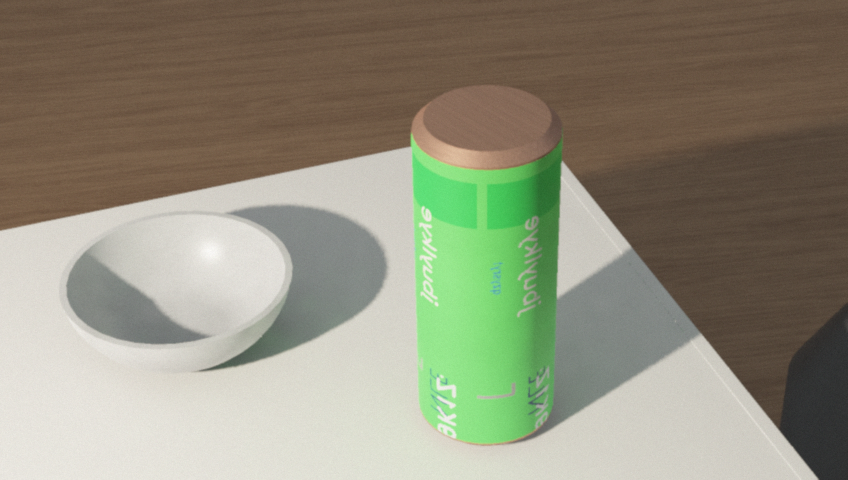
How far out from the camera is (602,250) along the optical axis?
72.7cm

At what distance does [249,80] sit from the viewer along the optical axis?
151.4 centimetres

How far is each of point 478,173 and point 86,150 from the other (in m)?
0.93

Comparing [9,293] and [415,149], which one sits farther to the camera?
[9,293]

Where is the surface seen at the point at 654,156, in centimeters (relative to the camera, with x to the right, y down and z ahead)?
(19.9, -7.2, 139.3)

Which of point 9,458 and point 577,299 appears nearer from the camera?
point 9,458

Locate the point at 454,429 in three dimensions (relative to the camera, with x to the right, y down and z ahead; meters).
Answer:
(0.012, 0.072, 0.617)

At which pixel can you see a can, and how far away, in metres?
(486, 261), 0.567 metres

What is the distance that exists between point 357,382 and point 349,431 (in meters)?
0.03

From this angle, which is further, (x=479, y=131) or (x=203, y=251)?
(x=203, y=251)

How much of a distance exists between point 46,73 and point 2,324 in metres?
0.88

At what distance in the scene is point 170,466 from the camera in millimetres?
617

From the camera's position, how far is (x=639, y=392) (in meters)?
0.65

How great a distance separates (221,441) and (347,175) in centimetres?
19.3

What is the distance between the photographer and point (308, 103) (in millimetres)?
1478

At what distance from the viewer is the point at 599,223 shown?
74.3 centimetres

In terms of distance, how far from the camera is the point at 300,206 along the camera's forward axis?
760 millimetres

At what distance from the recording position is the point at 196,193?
0.77 meters
